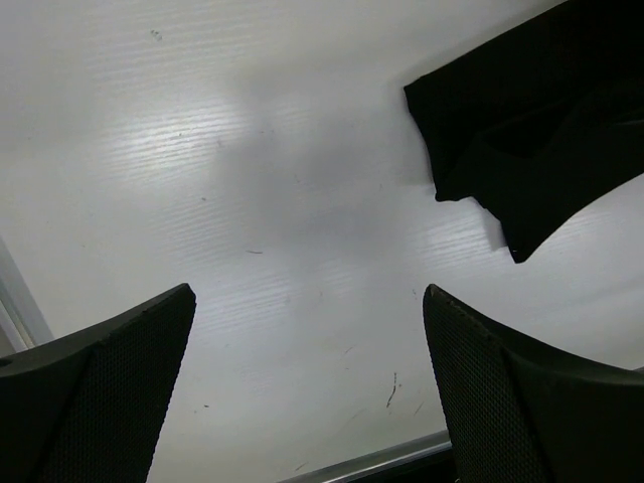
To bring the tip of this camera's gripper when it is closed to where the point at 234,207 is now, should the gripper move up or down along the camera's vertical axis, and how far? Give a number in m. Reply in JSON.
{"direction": "up", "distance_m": 0.046}

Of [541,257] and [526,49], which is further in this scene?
[541,257]

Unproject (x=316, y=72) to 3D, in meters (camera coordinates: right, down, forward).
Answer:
(-0.004, -0.126, 0.287)

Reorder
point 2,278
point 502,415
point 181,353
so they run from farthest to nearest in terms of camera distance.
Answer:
point 2,278, point 181,353, point 502,415

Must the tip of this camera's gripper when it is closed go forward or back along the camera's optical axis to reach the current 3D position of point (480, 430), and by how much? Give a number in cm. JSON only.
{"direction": "back", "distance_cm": 5.6}

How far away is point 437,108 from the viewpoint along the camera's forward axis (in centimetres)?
30.5

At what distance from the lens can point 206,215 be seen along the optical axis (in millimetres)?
306

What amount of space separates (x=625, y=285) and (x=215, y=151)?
1.343 ft

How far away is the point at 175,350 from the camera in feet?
0.427

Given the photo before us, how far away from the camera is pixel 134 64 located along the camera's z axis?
10.53 inches

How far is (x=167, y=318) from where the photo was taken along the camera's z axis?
0.403 ft

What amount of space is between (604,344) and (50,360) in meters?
0.490

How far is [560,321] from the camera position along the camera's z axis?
39.2cm

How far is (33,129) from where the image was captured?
0.884ft

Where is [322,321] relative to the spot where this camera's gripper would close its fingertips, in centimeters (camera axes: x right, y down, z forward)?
(0.6, 5.1, 20.0)

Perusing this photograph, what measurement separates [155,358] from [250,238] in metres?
0.207

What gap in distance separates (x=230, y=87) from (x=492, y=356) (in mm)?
260

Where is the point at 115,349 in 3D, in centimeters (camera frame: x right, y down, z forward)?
(-4.9, 2.5, 9.2)

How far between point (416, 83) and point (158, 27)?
186 mm

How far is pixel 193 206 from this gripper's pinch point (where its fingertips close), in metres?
0.184

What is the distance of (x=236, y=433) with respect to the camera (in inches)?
14.65

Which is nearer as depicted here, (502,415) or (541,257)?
(502,415)

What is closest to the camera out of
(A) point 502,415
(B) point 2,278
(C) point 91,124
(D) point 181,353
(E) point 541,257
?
(A) point 502,415

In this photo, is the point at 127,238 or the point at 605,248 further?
the point at 605,248

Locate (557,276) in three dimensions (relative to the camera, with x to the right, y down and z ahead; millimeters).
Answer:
(225, 30, 374)

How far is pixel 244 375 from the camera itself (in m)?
0.354

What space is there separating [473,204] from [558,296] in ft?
0.456
